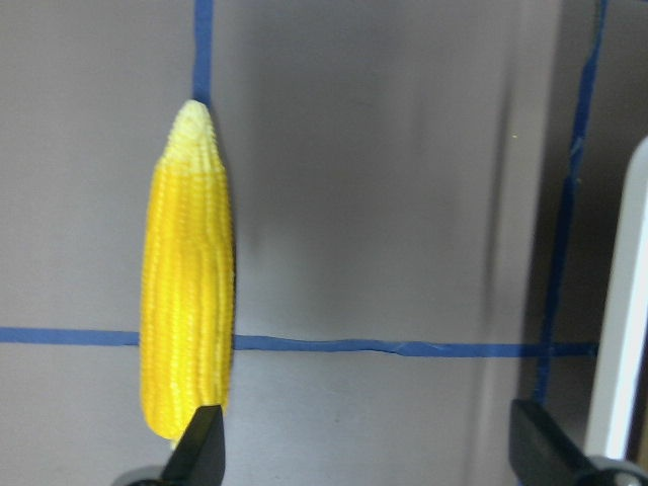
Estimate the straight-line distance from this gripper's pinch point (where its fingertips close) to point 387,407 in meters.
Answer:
0.18

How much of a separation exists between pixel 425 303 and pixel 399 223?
5.8 cm

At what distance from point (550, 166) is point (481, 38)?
94mm

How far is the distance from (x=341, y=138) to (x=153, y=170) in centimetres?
11.4

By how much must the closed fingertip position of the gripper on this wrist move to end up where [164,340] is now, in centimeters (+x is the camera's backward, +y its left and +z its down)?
(-8.6, 9.7, -0.7)

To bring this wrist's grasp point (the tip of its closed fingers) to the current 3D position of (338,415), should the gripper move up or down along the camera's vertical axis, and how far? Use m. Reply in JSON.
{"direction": "down", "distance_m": 0.060}

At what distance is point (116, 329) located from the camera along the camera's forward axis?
0.29 meters

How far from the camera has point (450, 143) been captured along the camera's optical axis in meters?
0.30

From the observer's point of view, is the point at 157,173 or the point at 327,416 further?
the point at 327,416

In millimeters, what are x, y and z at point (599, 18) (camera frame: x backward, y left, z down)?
(-296, -173, -143)

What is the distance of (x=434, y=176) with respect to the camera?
11.82 inches

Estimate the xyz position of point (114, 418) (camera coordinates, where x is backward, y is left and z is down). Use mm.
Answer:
(-301, 136, 112)

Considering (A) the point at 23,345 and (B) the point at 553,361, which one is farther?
(B) the point at 553,361

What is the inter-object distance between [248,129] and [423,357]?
0.626 feet

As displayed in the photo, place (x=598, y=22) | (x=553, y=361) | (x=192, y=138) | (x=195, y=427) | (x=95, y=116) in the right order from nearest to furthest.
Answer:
(x=195, y=427) → (x=192, y=138) → (x=95, y=116) → (x=598, y=22) → (x=553, y=361)

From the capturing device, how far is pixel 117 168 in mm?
272

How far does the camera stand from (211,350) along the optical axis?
254 mm

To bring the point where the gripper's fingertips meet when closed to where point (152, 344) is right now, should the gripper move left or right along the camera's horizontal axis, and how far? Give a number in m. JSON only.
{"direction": "left", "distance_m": 0.105}

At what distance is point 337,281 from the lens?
0.30 metres

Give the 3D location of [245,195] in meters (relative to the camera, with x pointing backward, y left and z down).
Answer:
(-0.286, 0.049, -0.030)

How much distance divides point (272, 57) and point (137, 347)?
195 mm

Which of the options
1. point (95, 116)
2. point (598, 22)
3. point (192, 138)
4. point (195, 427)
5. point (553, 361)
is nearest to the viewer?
point (195, 427)

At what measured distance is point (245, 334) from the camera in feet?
0.99

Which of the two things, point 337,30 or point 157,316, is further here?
point 337,30

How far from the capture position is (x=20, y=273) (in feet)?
0.91

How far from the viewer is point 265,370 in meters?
0.31

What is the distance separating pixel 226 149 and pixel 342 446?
21.5 cm
